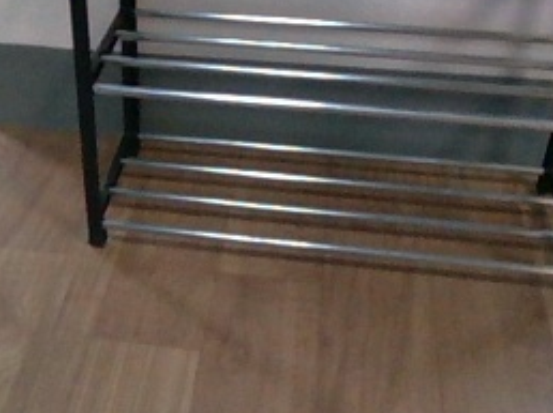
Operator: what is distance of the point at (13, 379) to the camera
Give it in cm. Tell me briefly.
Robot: It's about 75.7 cm away.
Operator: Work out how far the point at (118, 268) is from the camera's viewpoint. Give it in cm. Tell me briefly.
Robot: 88.5 cm from the camera.
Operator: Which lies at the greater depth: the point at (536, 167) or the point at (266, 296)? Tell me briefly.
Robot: The point at (536, 167), it's more distant.
